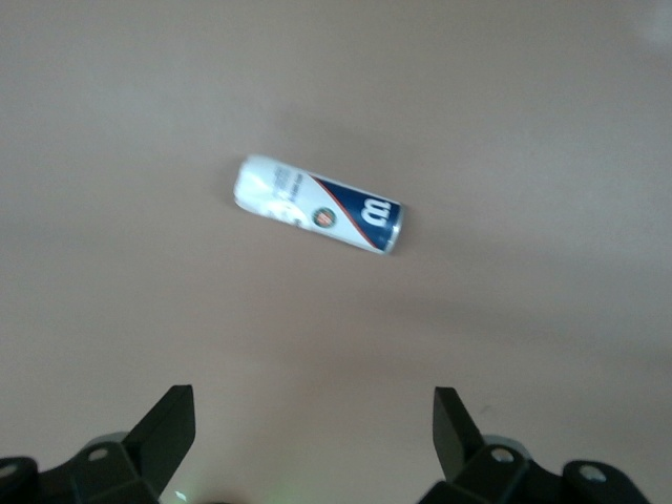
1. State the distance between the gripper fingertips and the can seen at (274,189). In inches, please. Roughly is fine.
15 inches.
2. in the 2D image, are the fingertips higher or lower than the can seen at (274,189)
Lower.
